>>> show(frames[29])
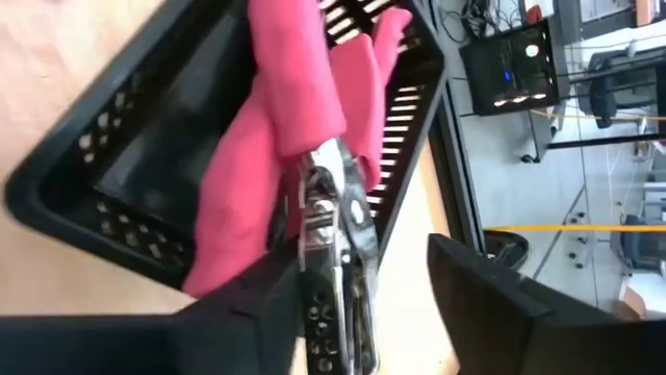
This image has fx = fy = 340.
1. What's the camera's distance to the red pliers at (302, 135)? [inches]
3.6 inches
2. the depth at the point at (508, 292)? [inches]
2.6 inches
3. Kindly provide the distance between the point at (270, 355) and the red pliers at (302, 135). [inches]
2.1 inches
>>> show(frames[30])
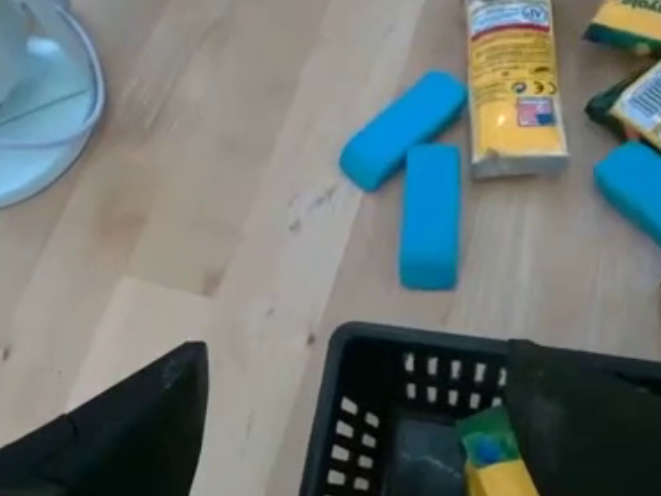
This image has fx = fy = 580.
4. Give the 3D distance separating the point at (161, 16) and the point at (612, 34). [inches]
9.1 inches
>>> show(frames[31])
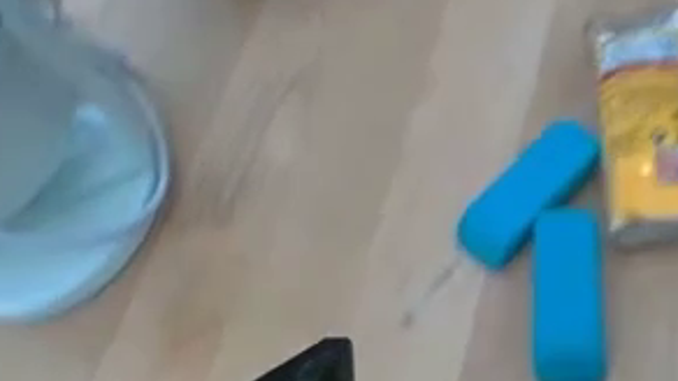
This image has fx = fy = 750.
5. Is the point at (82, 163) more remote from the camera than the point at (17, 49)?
Yes
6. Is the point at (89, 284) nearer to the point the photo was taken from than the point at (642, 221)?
No
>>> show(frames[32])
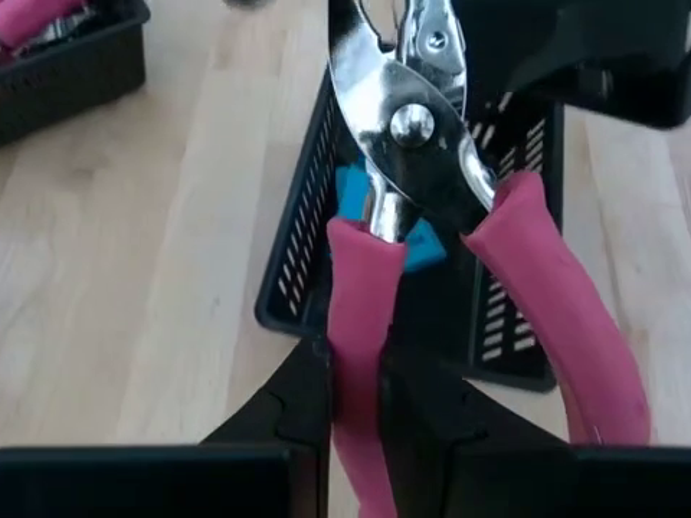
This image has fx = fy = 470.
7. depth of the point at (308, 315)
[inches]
8.9 inches
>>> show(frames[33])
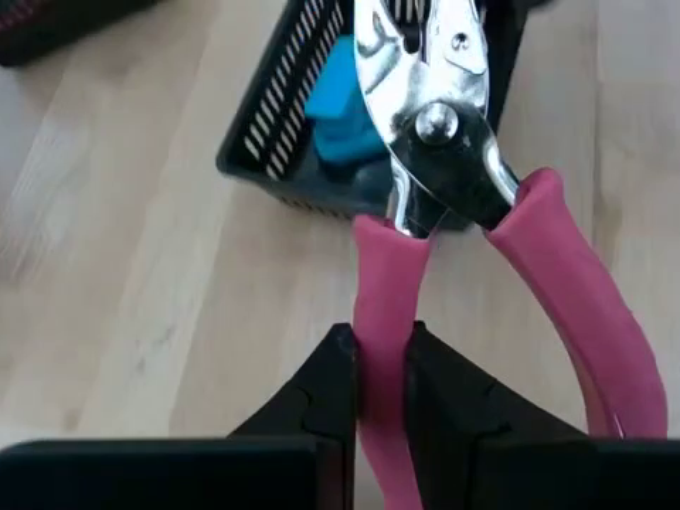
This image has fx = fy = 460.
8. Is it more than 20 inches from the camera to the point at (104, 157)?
No
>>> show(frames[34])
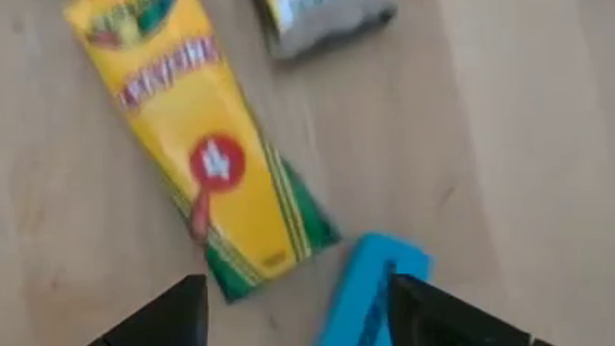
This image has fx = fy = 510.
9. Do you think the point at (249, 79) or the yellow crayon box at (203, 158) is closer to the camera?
The yellow crayon box at (203, 158)
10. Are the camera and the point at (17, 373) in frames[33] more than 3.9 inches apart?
Yes
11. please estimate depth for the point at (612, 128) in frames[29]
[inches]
100.2 inches
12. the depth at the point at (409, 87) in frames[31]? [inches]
12.7 inches
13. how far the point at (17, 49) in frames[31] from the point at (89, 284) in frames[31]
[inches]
3.7 inches
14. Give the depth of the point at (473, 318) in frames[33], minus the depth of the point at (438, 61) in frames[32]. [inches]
5.0 inches
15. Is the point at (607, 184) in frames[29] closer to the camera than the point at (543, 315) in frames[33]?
No
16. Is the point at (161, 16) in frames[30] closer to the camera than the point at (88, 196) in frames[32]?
No
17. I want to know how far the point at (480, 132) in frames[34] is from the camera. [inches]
6.6 inches
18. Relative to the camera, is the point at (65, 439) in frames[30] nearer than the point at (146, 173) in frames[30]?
Yes
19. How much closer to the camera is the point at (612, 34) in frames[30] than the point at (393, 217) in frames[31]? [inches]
1.7 inches
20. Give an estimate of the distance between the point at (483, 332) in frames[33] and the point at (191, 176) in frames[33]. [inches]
7.1 inches
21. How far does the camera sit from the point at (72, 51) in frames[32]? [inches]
9.0 inches
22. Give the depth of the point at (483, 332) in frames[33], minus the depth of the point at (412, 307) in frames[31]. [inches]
-1.9 inches
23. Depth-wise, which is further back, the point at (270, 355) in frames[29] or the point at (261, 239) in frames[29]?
The point at (261, 239) in frames[29]
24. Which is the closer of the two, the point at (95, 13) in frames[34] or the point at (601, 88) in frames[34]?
The point at (95, 13) in frames[34]
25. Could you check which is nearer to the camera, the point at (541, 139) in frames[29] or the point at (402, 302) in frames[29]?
The point at (402, 302) in frames[29]
